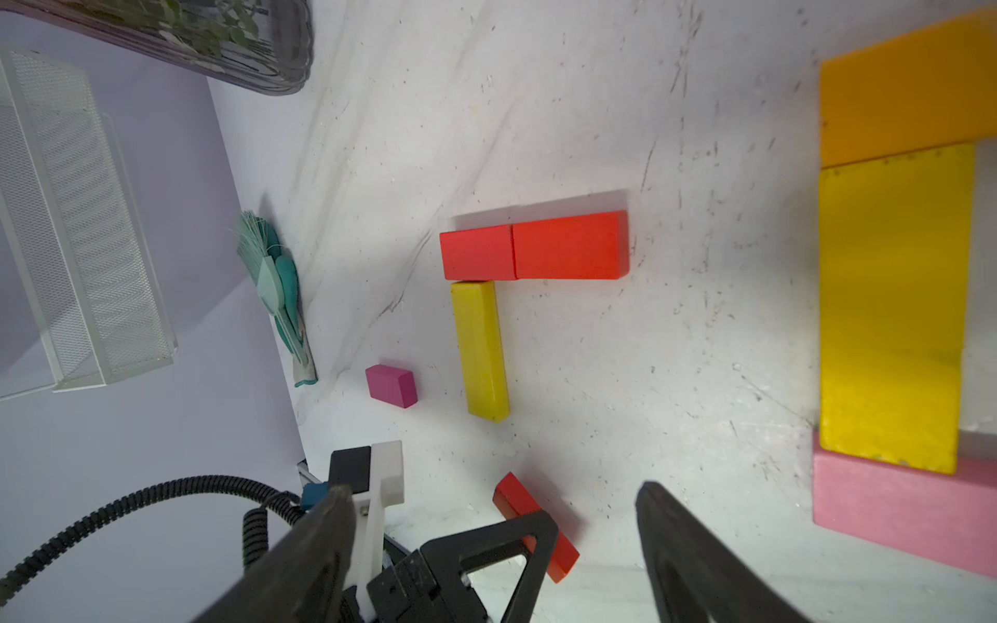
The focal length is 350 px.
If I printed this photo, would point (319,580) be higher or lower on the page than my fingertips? lower
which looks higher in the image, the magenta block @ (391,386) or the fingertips the magenta block @ (391,386)
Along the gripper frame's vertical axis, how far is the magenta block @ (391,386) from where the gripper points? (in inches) down by 4.6 inches
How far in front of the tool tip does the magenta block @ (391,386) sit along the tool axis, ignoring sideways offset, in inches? 7.5 inches
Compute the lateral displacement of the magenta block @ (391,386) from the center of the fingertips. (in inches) left by 3.7 inches
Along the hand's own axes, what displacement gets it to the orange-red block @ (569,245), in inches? right by 1.4 inches, then up by 1.4 inches, then forward by 4.1 inches
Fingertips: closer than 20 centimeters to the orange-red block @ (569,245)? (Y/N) Y
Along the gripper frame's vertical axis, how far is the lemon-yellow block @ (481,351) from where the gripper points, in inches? down by 1.6 inches
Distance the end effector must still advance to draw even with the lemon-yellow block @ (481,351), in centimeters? 13.1 centimeters
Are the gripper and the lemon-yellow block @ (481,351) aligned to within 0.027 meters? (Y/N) N
